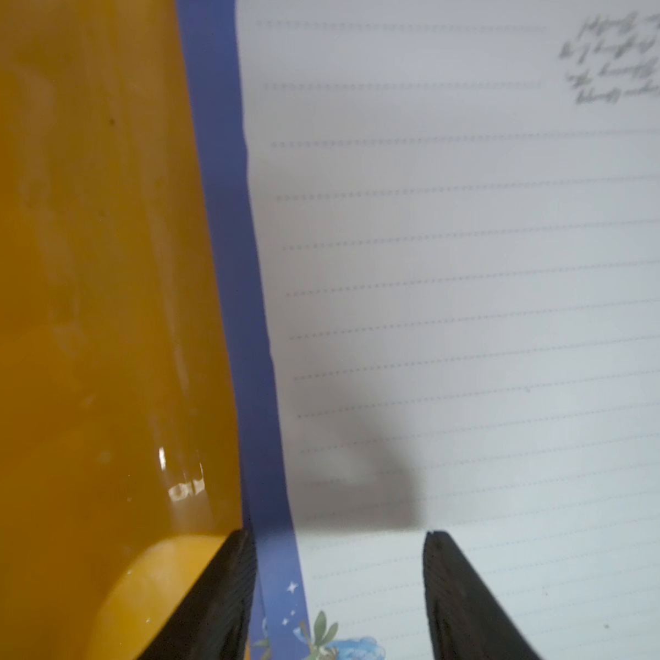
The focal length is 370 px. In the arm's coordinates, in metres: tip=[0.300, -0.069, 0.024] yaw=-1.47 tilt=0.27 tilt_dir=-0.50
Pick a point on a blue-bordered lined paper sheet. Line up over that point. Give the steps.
Blue-bordered lined paper sheet: pixel (545, 342)
Spot straight below the gripper: (332, 529)
Offset right in the image ≈ 0.054 m
Offset up in the image ≈ 0.049 m
Image right, in the arm's axes = (cos(yaw), sin(yaw)) = (cos(-1.47), sin(-1.47)) = (0.101, -0.995)
Image up, in the arm's axes = (-sin(yaw), cos(yaw)) = (0.995, 0.101)
Move = offset right × image right + offset up × image up = 0.054 × (0.101, -0.995) + 0.049 × (0.995, 0.101) = (0.054, -0.049) m
Target = tip + move = (0.300, -0.069) + (0.054, -0.049) = (0.354, -0.118) m
Distance to move = √(0.054² + (-0.049)²) = 0.073 m
Lined up before moving (within 0.02 m)? 0.073 ≥ 0.02, so no
